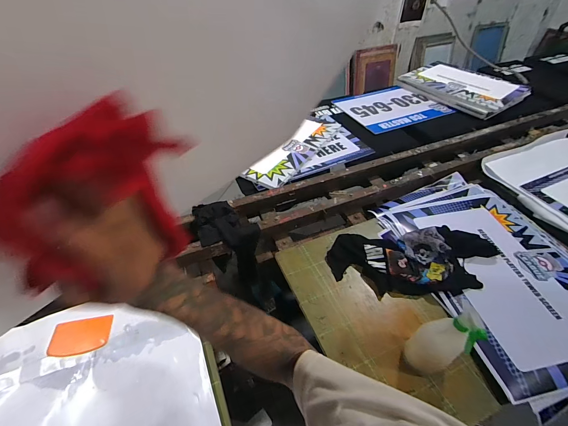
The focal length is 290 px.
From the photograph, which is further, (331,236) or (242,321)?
(331,236)

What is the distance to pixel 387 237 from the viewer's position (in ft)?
3.132

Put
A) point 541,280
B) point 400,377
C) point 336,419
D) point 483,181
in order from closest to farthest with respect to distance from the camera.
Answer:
point 336,419 → point 400,377 → point 541,280 → point 483,181

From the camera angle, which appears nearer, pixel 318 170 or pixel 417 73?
pixel 318 170

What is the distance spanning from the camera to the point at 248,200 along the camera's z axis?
104.5 centimetres

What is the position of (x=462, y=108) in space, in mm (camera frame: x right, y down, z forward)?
(907, -531, 1491)

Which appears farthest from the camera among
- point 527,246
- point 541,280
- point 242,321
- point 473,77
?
point 473,77

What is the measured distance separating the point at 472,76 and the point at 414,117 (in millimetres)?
561

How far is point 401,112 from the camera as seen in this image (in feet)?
5.068

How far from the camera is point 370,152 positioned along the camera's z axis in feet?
4.357

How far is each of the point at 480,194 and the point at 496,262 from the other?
31.0cm

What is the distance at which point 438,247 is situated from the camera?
84.6 centimetres

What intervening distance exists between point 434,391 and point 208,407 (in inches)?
19.66

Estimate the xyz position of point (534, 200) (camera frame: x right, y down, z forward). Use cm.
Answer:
(90.3, -4.5, 105.8)

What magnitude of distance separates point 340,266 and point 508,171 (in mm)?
775

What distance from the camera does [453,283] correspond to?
0.802m

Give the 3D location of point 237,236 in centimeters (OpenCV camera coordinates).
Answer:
(-16.6, 8.3, 105.1)

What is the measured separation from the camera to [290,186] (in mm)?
1094

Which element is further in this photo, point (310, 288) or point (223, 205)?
point (223, 205)

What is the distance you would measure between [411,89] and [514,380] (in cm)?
152.1

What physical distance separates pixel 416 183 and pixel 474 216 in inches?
9.41

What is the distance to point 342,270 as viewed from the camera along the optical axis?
2.887 feet

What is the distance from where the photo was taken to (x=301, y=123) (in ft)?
4.707
